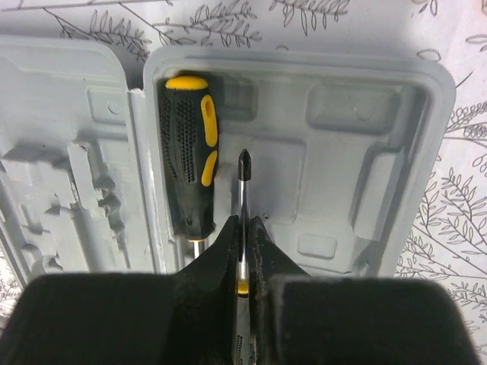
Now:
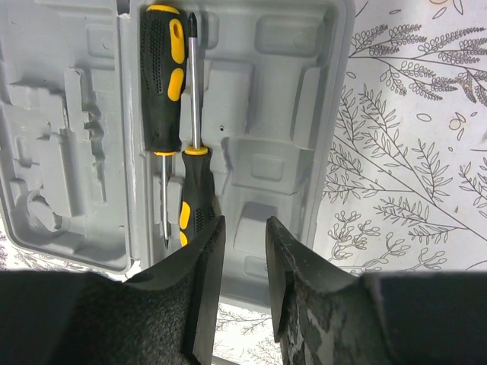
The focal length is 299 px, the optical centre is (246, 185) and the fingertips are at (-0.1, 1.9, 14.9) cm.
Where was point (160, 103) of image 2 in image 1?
[193, 192]
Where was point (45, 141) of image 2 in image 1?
[55, 216]
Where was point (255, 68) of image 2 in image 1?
[306, 147]
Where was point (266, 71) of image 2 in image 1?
[320, 149]
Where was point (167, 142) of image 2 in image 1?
[201, 229]
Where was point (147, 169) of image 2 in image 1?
[177, 254]
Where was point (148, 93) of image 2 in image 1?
[175, 181]
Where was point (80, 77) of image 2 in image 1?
[87, 153]
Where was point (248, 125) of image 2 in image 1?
[297, 212]
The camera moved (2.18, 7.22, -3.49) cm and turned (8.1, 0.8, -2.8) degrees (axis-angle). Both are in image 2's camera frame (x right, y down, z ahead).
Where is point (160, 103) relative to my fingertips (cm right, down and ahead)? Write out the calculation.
Same point in image 1: (193, 192)
Lens distortion: small
With the camera's turn undone = (193, 192) rotated by (-8.1, -0.8, 2.8) degrees = (187, 232)
Shift in y = 232 − 103 = 129 px
Pixels from centre = 232 − 185 = 47 px
Depth = (focal length × move down − pixels from centre × move ahead) / shift = (299 × 7.22 − 47 × (-3.49)) / 129 = (2158.78 − (-164.03)) / 129 = 2322.81 / 129 = 18.0 cm
Right of the camera = (x − centre x) × depth / focal length = (160 − 246) × 18.0 / 299 = -5.2 cm
Down from the camera = (y − centre y) × depth / focal length = (103 − 185) × 18.0 / 299 = -4.9 cm
From the fingertips = (right, down, depth) − fingertips = (-5.2, -4.9, 18.0) − (-0.1, 1.9, 14.9) = (-5.1, -6.8, 3.1) cm
Between the fingers? no
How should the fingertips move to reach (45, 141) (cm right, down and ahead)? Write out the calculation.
Same point in image 1: (55, 216)
Lens distortion: small
With the camera's turn undone = (55, 216) rotated by (-8.1, -0.8, 2.8) degrees = (42, 250)
Shift in y = 250 − 141 = 109 px
Pixels from centre = 250 − 185 = 65 px
Depth = (focal length × move down − pixels from centre × move ahead) / shift = (299 × 7.22 − 65 × (-3.49)) / 109 = (2158.78 − (-226.85)) / 109 = 2385.63 / 109 = 21.9 cm
Right of the camera ≈ -14.9 cm
Down from the camera ≈ -3.3 cm
From the fingertips = (right, down, depth) − fingertips = (-14.9, -3.3, 21.9) − (-0.1, 1.9, 14.9) = (-14.8, -5.2, 7.0) cm
Between the fingers? no
